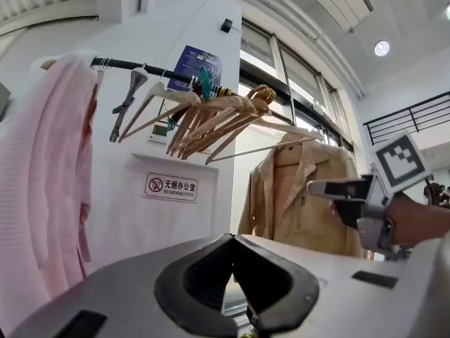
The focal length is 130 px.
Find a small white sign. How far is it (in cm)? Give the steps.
Location: (171, 186)
Opposite edges: (144, 184), (197, 192)
Size in pixels = √((197 − 144)² + (192 − 184)²) = 54 px
True size ≈ 26.0 cm
Depth = focal length × true size ÷ size in pixels = 130 × 26.0 ÷ 54 = 62.6 cm
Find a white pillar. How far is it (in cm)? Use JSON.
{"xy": [168, 236], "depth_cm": 56.5}
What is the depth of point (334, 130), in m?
2.052
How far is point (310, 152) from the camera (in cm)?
44.8
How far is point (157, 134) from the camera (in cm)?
59.3
